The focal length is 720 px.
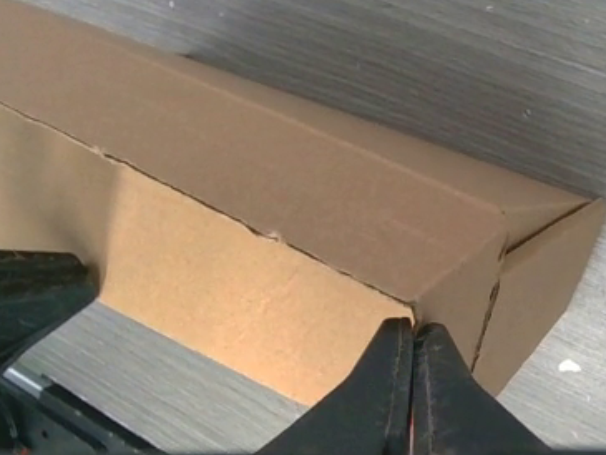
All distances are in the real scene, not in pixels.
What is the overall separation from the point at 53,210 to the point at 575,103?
23.1 cm

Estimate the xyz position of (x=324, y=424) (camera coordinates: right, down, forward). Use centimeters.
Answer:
(0.3, 2.5, 9.0)

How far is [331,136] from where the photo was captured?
20.0cm

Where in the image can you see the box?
(228, 218)

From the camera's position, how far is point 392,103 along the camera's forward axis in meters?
0.381

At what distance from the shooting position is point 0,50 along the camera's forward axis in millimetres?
234

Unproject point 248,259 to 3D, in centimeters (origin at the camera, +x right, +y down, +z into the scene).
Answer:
(-1.5, 1.0, 21.7)

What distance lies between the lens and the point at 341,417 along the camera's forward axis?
0.302 ft

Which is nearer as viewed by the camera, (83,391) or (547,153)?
(547,153)

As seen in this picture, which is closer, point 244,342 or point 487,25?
point 244,342

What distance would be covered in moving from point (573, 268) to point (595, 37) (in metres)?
0.111

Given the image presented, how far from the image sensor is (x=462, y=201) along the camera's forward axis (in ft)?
0.578

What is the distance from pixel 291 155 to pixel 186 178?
2.8 centimetres

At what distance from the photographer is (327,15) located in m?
0.394

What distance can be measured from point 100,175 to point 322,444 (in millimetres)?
176

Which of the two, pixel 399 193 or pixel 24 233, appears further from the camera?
pixel 24 233

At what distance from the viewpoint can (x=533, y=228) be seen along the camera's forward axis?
0.208 m

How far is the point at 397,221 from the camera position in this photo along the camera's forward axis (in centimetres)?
16.6
